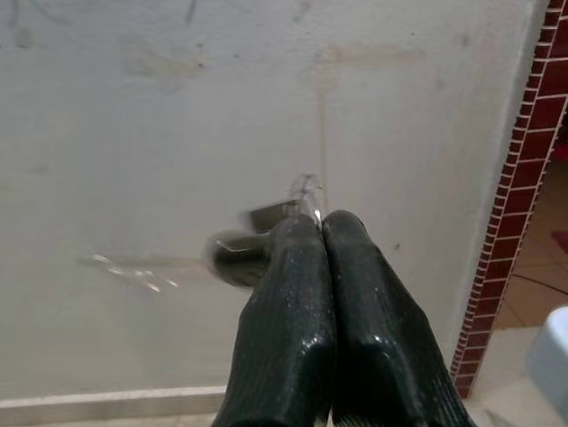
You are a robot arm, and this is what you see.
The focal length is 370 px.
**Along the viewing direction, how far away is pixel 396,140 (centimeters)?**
59.9 centimeters.

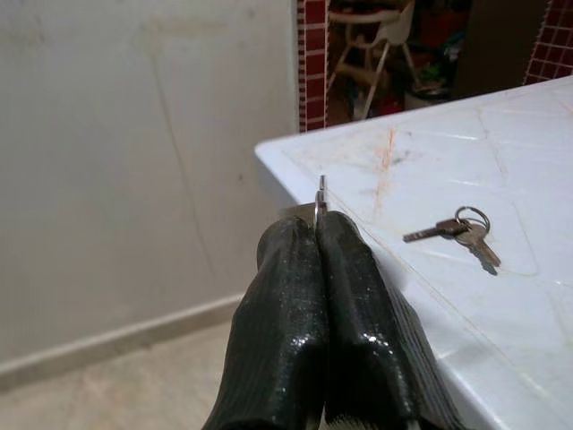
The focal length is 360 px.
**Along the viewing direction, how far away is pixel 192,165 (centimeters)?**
85.9 centimeters.

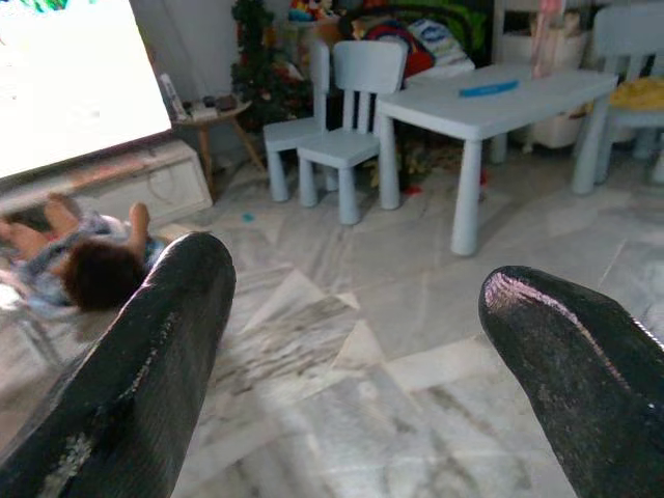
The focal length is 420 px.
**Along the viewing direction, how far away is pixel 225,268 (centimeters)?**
9.7 centimeters.

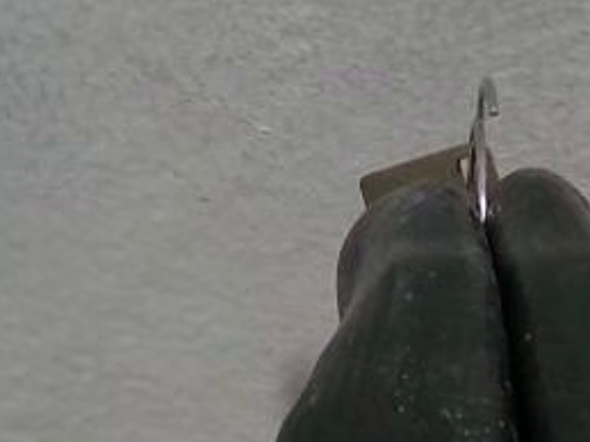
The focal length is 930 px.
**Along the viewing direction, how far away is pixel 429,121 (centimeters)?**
14.9 centimeters.

